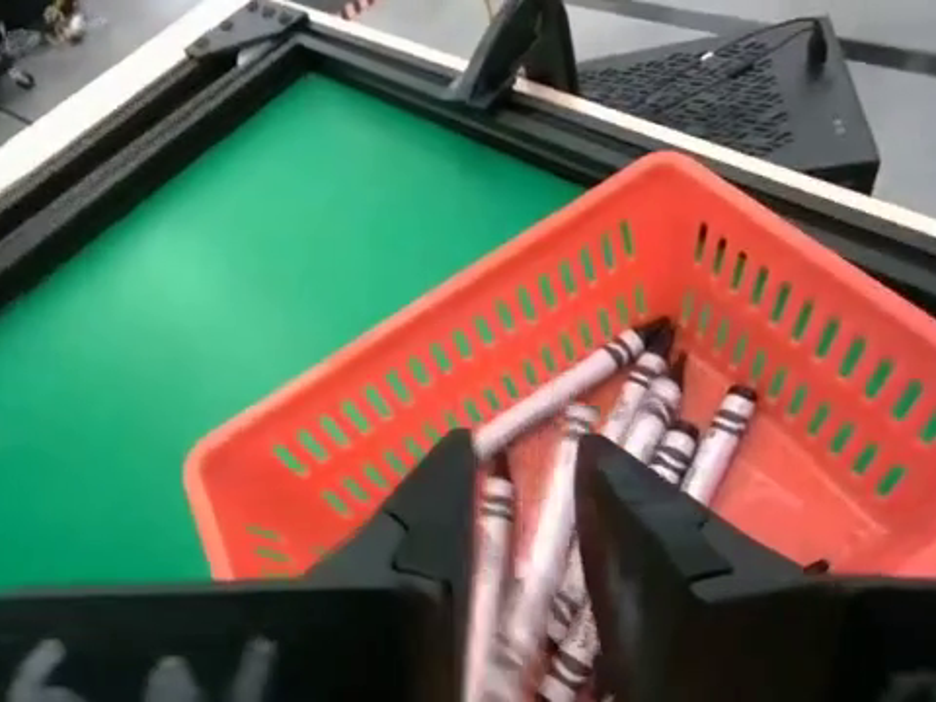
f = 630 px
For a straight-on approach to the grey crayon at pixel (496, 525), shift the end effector 3 mm to the left and 51 mm down.
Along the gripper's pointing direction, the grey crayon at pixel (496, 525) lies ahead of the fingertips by 53 mm.
